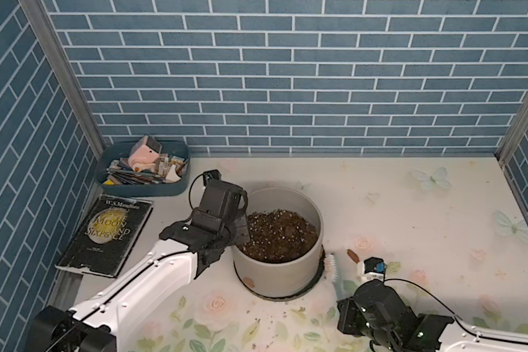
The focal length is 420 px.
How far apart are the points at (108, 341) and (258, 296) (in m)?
0.517
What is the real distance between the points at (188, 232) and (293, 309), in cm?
39.7
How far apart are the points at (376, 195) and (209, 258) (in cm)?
63.6
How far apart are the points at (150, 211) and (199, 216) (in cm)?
47.8
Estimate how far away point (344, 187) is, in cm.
116.5
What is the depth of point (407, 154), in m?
1.282
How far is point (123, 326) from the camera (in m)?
0.474
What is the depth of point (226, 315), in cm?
92.5
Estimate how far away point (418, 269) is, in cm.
99.9
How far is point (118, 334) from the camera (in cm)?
46.5
